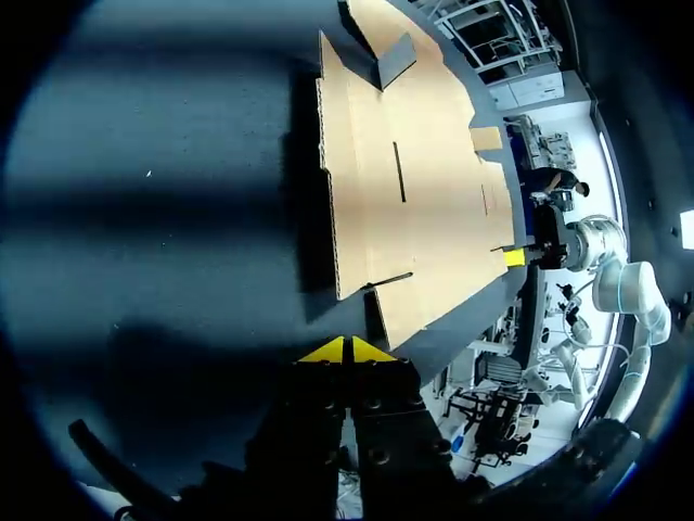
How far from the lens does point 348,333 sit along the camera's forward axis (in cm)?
11.3

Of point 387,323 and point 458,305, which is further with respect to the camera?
point 458,305

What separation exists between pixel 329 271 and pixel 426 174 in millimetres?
115

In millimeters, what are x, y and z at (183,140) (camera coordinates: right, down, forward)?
(-66, -46, 65)

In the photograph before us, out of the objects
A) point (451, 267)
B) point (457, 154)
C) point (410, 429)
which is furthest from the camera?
point (457, 154)

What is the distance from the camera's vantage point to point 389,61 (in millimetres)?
130

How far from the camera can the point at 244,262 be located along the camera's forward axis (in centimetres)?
8.3

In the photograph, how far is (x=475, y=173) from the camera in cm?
24.6

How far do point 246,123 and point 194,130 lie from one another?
2.4cm

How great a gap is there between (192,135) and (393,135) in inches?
4.91

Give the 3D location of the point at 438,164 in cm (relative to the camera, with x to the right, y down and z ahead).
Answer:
(7.9, -7.9, 18.0)

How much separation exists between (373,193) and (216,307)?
0.097 m

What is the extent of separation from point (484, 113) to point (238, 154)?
1.711 ft

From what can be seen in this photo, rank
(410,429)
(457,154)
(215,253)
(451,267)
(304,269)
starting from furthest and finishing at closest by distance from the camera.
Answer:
(457,154) > (451,267) > (304,269) > (215,253) > (410,429)

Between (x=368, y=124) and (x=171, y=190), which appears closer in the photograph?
(x=171, y=190)

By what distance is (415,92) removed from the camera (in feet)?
0.561

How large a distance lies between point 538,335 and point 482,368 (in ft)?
1.828

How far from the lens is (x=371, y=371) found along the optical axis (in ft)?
0.258

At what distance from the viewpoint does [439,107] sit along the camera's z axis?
20.0 cm

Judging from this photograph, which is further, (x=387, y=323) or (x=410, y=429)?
(x=387, y=323)

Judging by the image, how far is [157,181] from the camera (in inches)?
2.36

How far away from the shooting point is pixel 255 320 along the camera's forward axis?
0.084m

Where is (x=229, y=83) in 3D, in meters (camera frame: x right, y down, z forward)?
(-0.057, -0.081, 0.075)
